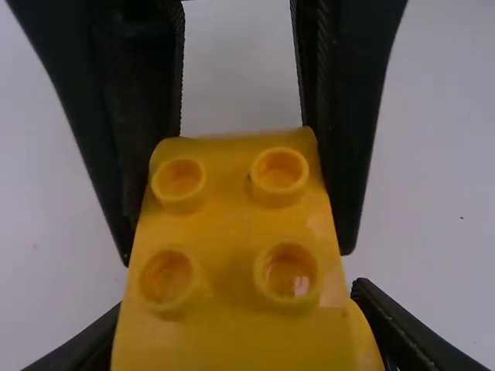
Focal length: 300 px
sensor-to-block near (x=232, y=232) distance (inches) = 2.2
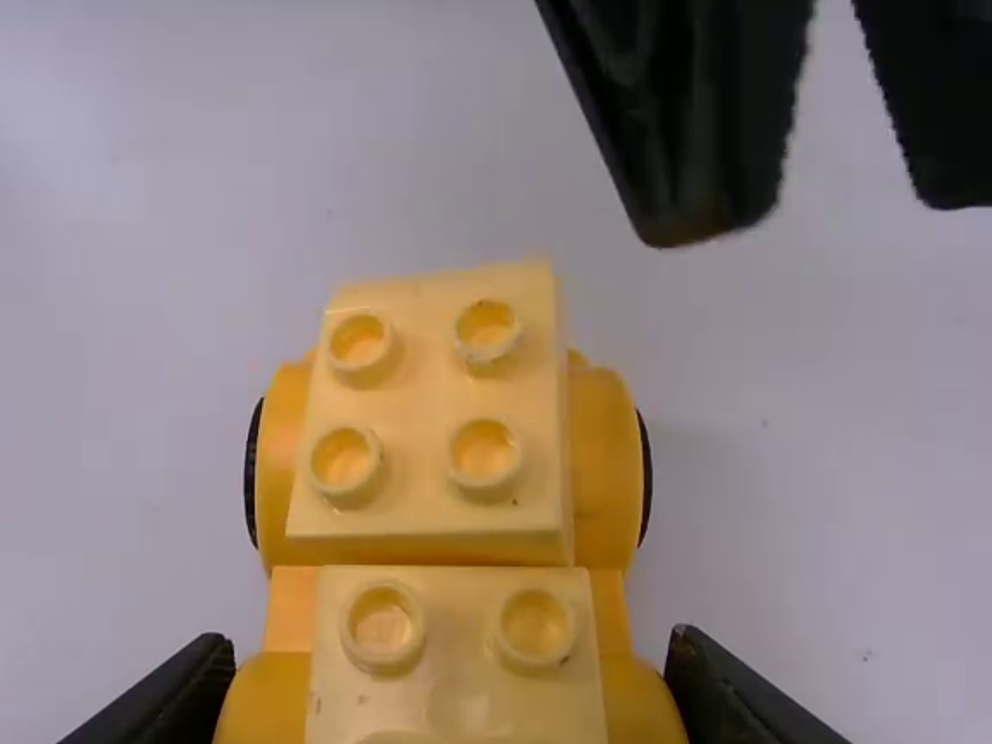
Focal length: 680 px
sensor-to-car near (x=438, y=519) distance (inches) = 3.0
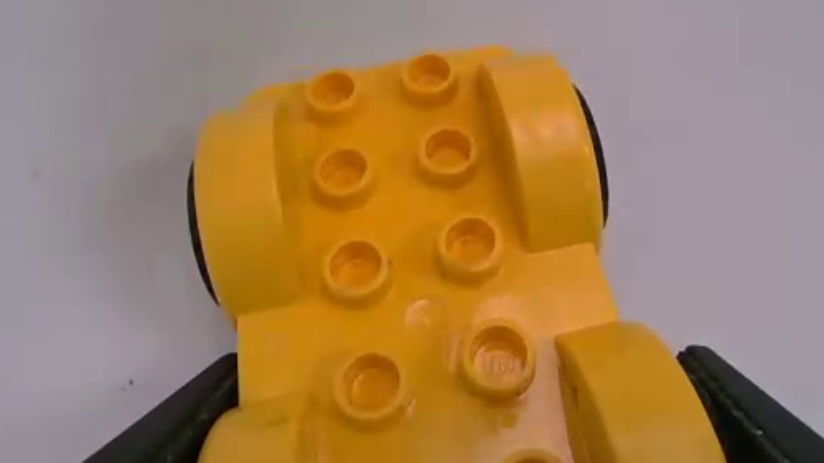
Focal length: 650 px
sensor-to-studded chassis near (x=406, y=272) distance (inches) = 3.4
